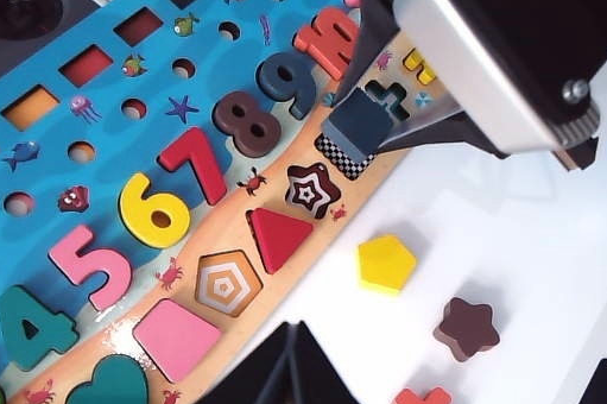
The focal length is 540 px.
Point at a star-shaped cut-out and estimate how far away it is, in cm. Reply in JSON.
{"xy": [466, 329], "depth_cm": 30.2}
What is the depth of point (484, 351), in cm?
30.6
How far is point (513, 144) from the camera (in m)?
0.19
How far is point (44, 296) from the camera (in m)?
0.25
